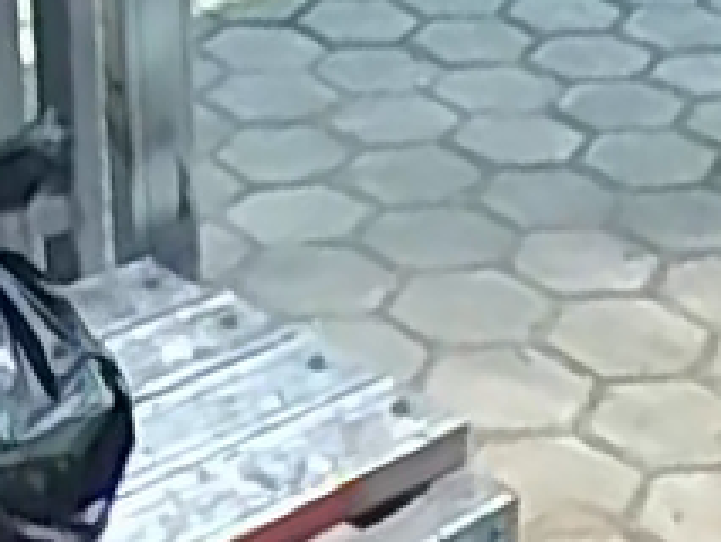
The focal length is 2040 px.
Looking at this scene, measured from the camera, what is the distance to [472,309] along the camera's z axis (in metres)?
2.595

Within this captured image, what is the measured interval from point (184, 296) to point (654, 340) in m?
1.162

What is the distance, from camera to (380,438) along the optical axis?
4.299 feet

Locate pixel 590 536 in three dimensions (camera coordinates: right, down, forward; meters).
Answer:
(0.239, 0.276, 2.104)

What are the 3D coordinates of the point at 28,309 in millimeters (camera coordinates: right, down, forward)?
(-200, 24, 1237)

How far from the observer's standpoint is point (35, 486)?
1.180 meters

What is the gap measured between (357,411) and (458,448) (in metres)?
0.072

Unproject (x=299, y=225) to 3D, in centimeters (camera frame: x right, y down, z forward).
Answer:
(-8.6, -6.5, 290.4)

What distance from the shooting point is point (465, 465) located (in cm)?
130.9

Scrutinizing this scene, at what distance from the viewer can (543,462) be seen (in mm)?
2276

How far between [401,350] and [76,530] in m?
1.406

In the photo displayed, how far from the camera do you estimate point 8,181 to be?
1.263 m

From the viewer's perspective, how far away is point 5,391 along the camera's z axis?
3.919 feet

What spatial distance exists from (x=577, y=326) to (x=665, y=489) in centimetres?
37.3

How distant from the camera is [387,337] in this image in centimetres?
259.1

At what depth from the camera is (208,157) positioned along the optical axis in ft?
9.735
